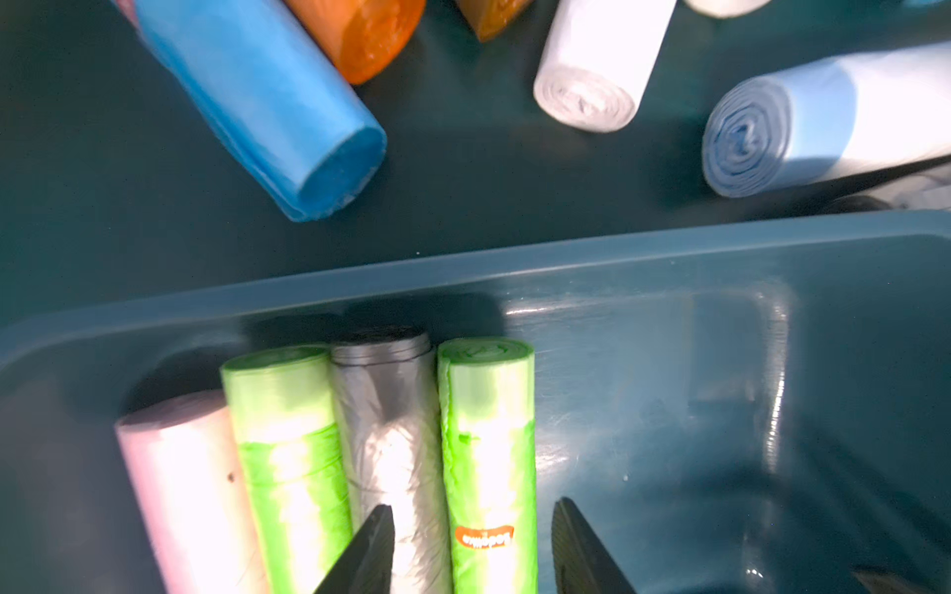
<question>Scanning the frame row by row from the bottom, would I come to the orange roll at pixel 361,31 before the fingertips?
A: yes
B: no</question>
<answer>B</answer>
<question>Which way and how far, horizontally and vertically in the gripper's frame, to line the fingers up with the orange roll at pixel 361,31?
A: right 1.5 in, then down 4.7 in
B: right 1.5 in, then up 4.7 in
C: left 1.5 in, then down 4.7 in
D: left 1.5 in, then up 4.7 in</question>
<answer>D</answer>
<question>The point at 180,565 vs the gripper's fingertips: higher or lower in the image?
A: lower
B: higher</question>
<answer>A</answer>
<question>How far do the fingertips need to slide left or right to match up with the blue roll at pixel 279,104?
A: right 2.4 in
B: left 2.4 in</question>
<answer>B</answer>
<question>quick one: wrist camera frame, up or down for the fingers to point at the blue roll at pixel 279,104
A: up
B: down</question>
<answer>A</answer>
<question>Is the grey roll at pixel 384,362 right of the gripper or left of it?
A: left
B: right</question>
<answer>A</answer>
